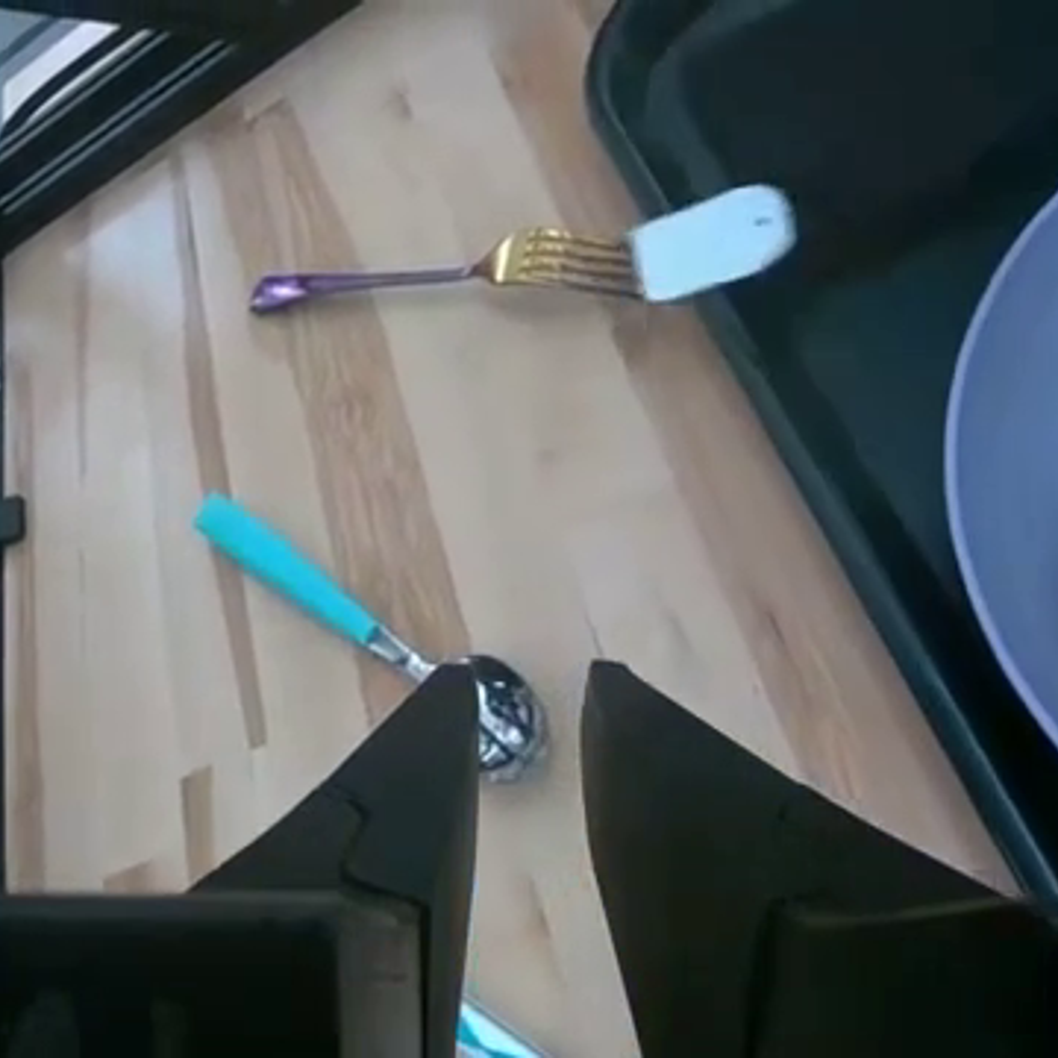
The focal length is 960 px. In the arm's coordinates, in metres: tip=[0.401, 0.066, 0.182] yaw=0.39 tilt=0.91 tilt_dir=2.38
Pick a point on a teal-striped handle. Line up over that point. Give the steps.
Teal-striped handle: pixel (227, 524)
Where the gripper would land: (796, 872)
Gap right in the image ≈ -0.204 m
Gap up in the image ≈ 0.146 m
Image right, in the arm's axes = (cos(yaw), sin(yaw)) = (cos(0.39), sin(0.39)) = (0.925, 0.380)
Image up, in the arm's axes = (-sin(yaw), cos(yaw)) = (-0.380, 0.925)
Move = gap right · image right + gap up · image up = -0.204 · (0.925, 0.380) + 0.146 · (-0.380, 0.925) = (-0.244, 0.058) m
Target = tip + move = (0.401, 0.066) + (-0.244, 0.058) = (0.157, 0.124) m
Length of the move = √((-0.244)² + 0.058²) = 0.251 m
Lined up before moving (within 0.02 m)? 0.251 ≥ 0.02, so no
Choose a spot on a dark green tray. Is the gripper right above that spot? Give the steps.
Dark green tray: pixel (839, 327)
Where the gripper would land: (796, 872)
Gap right in the image ≈ 0.039 m
Gap up in the image ≈ 0.167 m
Image right, in the arm's axes = (cos(yaw), sin(yaw)) = (cos(0.39), sin(0.39)) = (0.925, 0.380)
Image up, in the arm's axes = (-sin(yaw), cos(yaw)) = (-0.380, 0.925)
Move = gap right · image right + gap up · image up = 0.039 · (0.925, 0.380) + 0.167 · (-0.380, 0.925) = (-0.027, 0.169) m
Target = tip + move = (0.401, 0.066) + (-0.027, 0.169) = (0.374, 0.235) m
Length of the move = √((-0.027)² + 0.169²) = 0.171 m
Lined up (within 0.02 m)? 0.171 ≥ 0.02, so no
